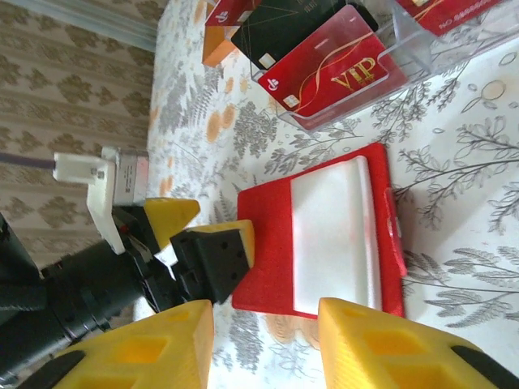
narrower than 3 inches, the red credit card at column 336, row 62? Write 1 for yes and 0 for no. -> 1
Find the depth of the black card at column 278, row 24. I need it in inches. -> 7.6
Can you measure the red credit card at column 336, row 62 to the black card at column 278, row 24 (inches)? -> 1.7
